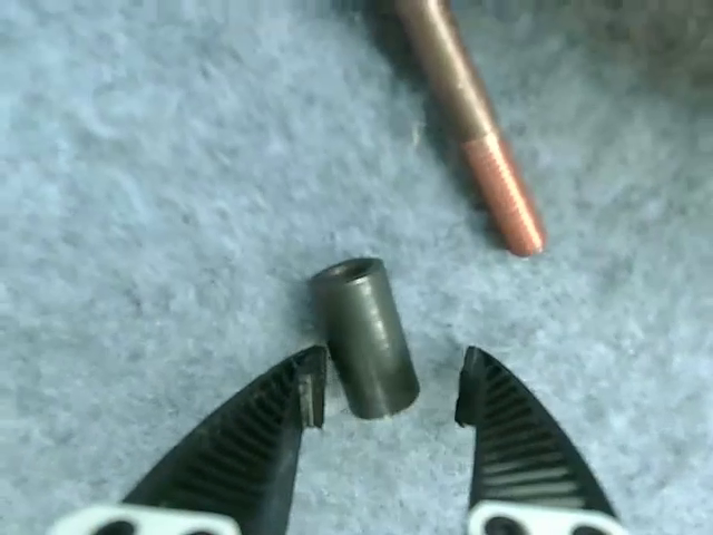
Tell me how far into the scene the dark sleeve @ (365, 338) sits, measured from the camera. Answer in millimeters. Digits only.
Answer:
108
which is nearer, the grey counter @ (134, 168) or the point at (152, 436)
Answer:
grey counter @ (134, 168)
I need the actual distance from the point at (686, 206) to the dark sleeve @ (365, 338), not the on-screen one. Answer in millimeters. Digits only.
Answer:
80
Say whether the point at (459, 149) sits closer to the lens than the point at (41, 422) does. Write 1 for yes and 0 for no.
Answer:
1
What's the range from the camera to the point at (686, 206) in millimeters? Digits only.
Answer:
116
